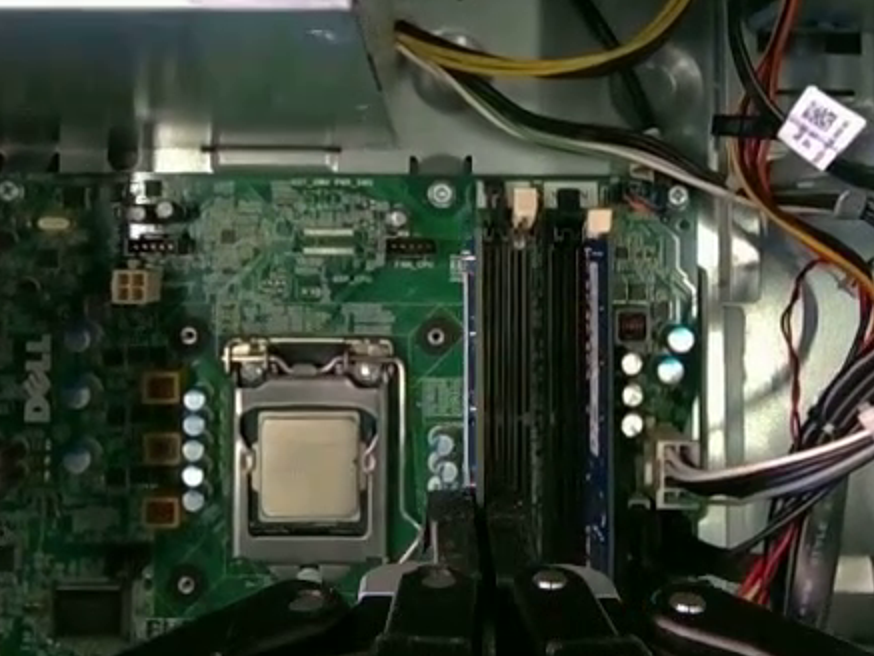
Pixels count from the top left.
Prompt: Is it wrong to say the white label at pixel (819, 129) isn't to the right of the CPU socket at pixel (311, 399)?
Response: yes

Prompt: Switching this landscape shot to portrait by rotating it 90 degrees to the left, is the CPU socket at pixel (311, 399) above or below the white label at pixel (819, 129)?
Response: below

Prompt: Reading the picture as a north-up map, is the CPU socket at pixel (311, 399) further south than the white label at pixel (819, 129)?
Response: yes

